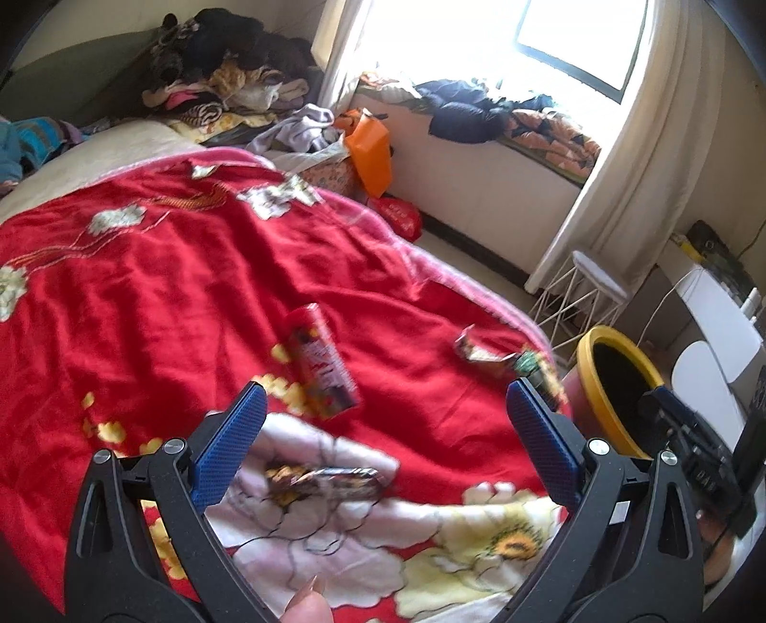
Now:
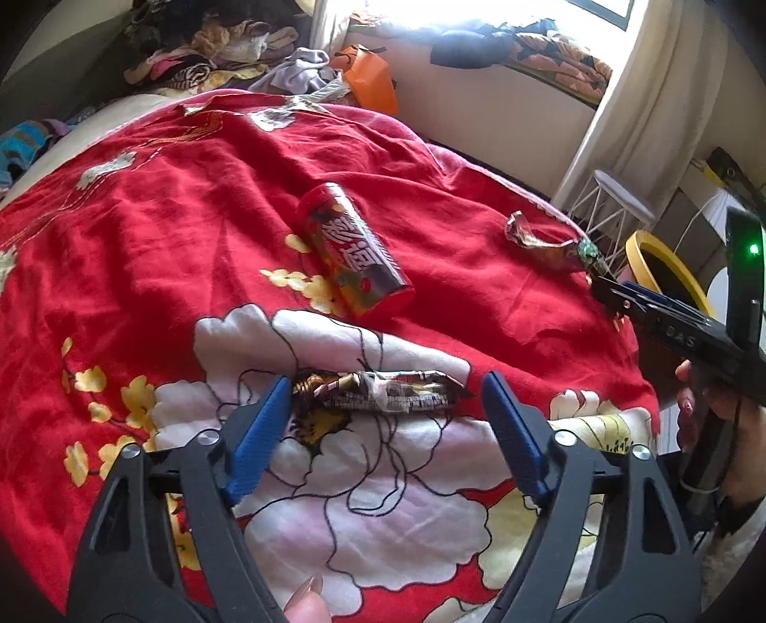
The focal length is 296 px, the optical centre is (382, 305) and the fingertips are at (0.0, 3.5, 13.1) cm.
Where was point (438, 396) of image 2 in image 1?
[368, 488]
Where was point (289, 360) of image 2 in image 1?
[269, 450]
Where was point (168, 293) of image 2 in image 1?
[181, 385]
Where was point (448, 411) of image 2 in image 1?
[377, 496]
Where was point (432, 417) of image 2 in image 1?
[364, 499]
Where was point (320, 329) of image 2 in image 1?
[292, 432]
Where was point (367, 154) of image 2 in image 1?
[347, 264]
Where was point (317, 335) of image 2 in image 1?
[290, 436]
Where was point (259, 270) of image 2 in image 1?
[251, 377]
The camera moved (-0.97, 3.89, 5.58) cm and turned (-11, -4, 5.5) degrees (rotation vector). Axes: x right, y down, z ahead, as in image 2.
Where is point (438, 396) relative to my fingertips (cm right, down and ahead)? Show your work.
Match in image 1: (368, 488)
Lens distortion: noticeable, but triangulation still works here
Without the rotation = (368, 488) rotated by (11, 4, -5.5) degrees = (402, 417)
Disparity in x = 402 - 438 = -36 px
Pixels from centre = 402 - 382 = 20 px
Depth = (focal length · move right - pixels from centre · move ahead) / disparity = (296 · (-0.97) - 20 · 5.58) / (-36) = (-287.12 - 111.6) / (-36) = -398.72 / (-36) = 11.1 cm
Right of the camera ≈ 2.2 cm
Down from the camera ≈ 3.6 cm
From the fingertips = (right, down, depth) - fingertips = (2.2, 3.6, 11.1) - (0.0, 3.5, 13.1) = (2.2, 0.1, -2.0) cm
Between the fingers? maybe
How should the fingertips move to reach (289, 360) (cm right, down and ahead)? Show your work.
Match in image 1: (269, 450)
Lens distortion: too large to triangulate
Depth ≈ 11.9 cm
Right of the camera ≈ -3.9 cm
Down from the camera ≈ 2.3 cm
From the fingertips = (right, down, depth) - fingertips = (-3.9, 2.3, 11.9) - (0.0, 3.5, 13.1) = (-3.9, -1.2, -1.2) cm
Between the fingers? maybe
